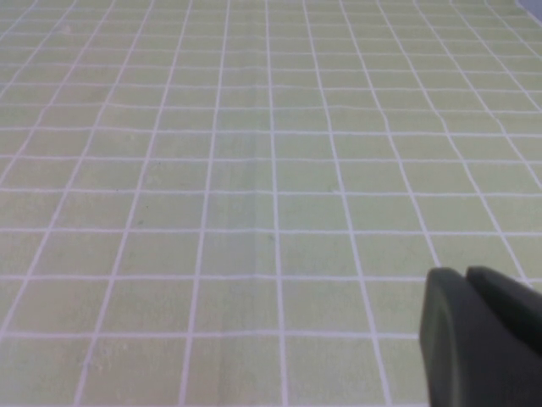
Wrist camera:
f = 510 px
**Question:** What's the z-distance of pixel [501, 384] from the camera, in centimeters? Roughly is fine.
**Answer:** approx. 7 centimeters

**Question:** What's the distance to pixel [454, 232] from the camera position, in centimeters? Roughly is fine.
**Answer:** approx. 35 centimeters

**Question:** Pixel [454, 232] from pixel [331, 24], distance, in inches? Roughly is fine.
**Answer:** approx. 14 inches

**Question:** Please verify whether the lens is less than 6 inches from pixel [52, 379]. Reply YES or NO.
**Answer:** NO

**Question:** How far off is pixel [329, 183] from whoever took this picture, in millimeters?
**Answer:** approx. 383 millimeters

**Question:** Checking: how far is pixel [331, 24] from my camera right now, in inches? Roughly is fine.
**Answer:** approx. 24 inches

